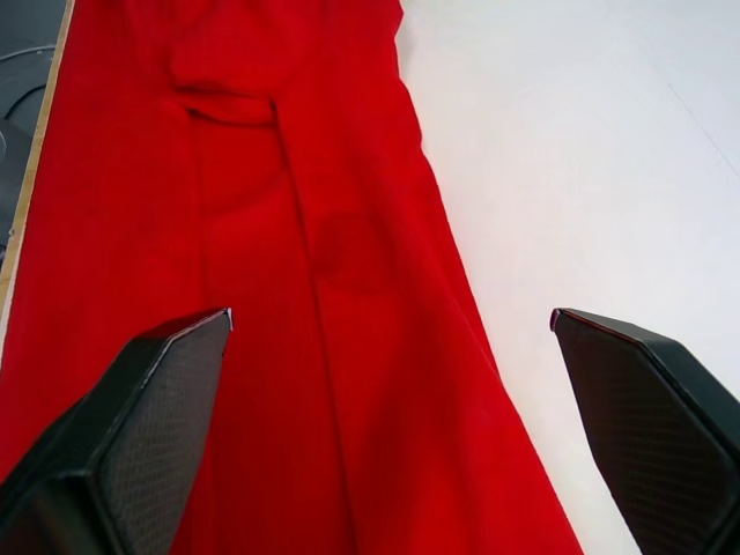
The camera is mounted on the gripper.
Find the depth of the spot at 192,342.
0.079 meters.

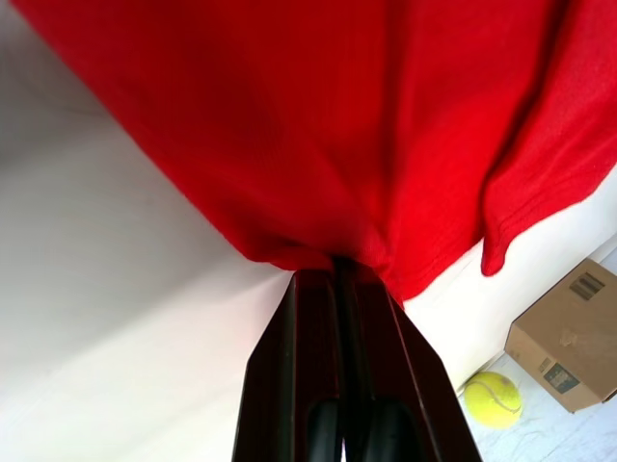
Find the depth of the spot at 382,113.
0.080 meters.

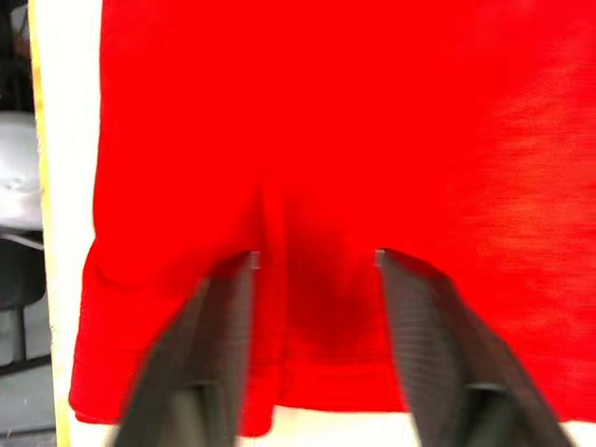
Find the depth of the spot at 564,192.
0.111 meters.

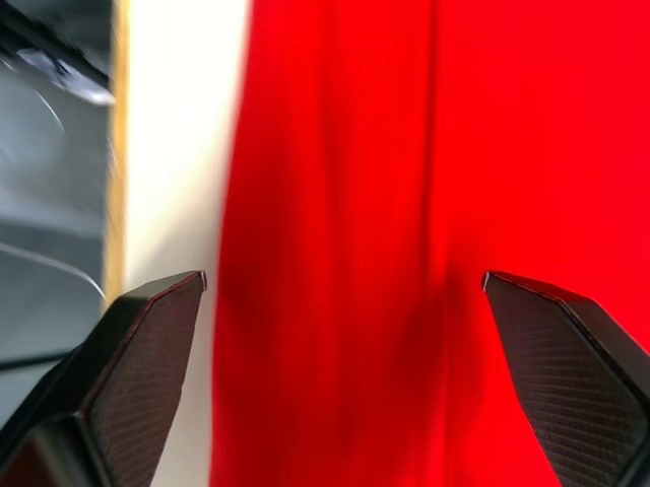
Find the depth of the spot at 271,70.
0.117 meters.

